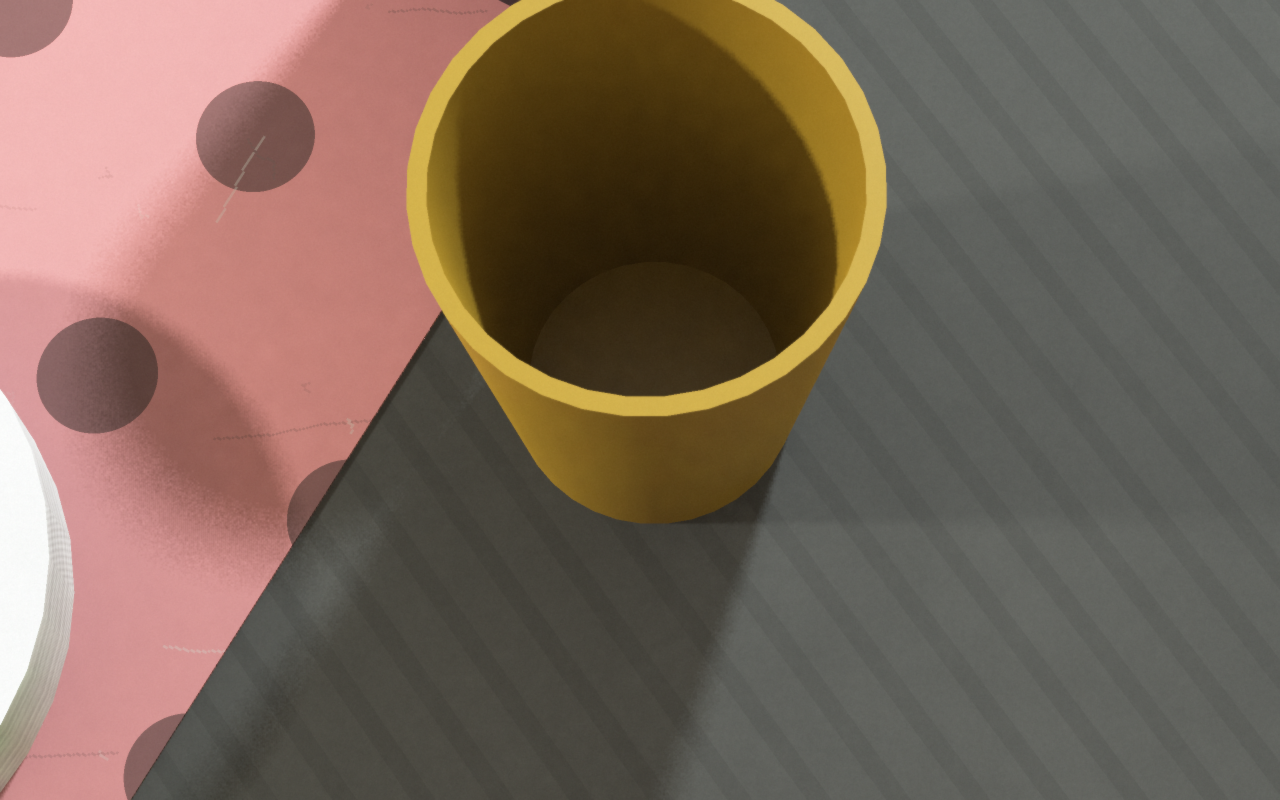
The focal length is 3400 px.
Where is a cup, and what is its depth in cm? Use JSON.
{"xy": [648, 235], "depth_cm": 59.2}
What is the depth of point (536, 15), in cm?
51.4
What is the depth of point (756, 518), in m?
0.592
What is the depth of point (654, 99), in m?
0.547
